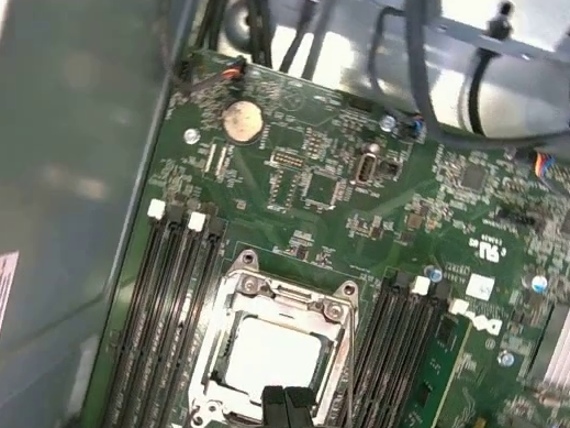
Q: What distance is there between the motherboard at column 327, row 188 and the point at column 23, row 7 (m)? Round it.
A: Approx. 0.16 m
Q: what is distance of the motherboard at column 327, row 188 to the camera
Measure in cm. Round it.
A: Approx. 23 cm
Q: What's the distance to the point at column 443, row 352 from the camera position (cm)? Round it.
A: Approx. 22 cm
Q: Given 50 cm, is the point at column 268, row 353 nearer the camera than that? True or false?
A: True
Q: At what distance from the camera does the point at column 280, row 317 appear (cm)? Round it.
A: Approx. 23 cm
